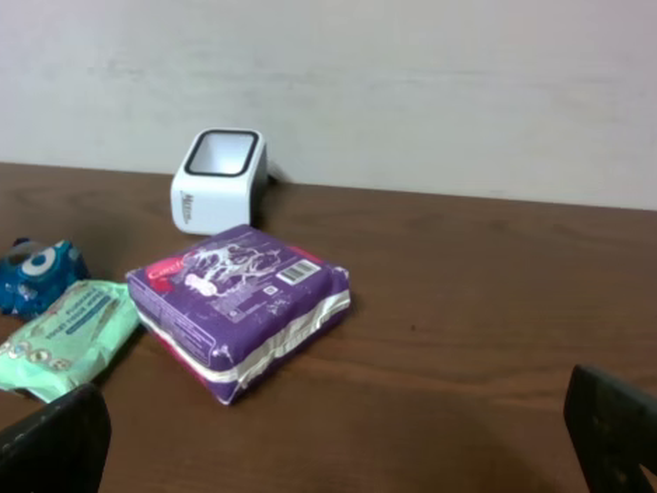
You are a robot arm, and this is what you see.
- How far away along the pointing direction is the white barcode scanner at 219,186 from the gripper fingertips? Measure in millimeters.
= 380
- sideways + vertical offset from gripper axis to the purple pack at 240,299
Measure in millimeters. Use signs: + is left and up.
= (59, -87)
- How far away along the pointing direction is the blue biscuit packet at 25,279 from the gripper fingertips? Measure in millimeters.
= 229
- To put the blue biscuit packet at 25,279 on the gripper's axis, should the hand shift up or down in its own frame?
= down
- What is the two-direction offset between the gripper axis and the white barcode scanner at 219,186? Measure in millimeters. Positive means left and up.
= (112, -64)
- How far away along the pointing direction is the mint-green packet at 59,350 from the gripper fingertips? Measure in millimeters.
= 178
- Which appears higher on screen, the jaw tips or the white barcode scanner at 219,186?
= the white barcode scanner at 219,186
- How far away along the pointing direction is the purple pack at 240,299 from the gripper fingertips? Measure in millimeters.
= 195
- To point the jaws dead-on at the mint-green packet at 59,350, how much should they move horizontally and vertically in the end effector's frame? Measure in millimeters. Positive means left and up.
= (182, -119)
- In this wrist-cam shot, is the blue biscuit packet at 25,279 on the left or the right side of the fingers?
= left
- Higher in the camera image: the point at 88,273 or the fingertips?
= the point at 88,273
